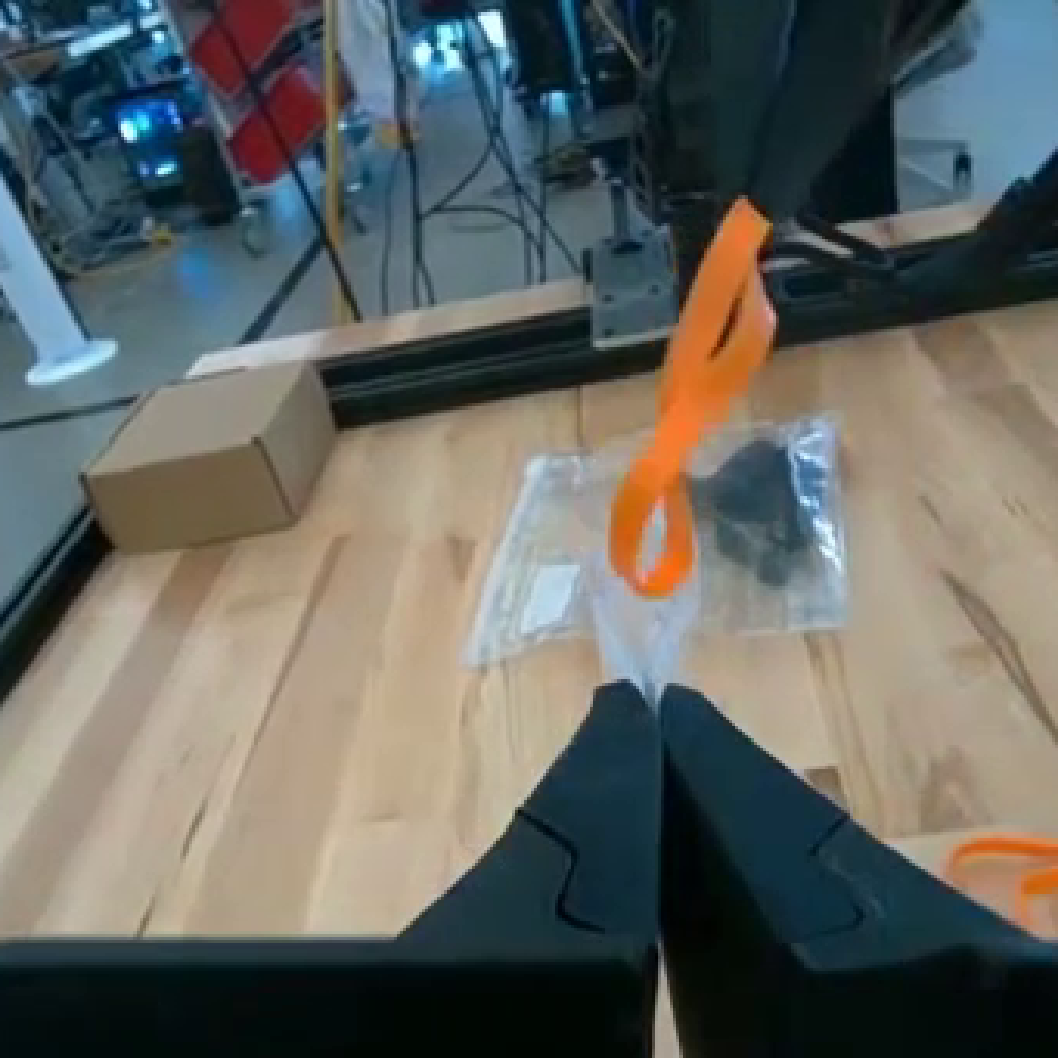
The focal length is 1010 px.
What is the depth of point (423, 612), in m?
0.447
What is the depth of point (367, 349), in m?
0.666
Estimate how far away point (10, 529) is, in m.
2.321
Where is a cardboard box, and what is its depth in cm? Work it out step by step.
Location: (200, 476)
Endpoints: (86, 484), (332, 434)
Size in pixels = √((332 − 86)² + (484 − 434)²) = 251 px
Actual size ≈ 13.5 cm
Distance = focal length × actual size ÷ size in pixels = 1010 × 13.5 ÷ 251 = 54.3 cm
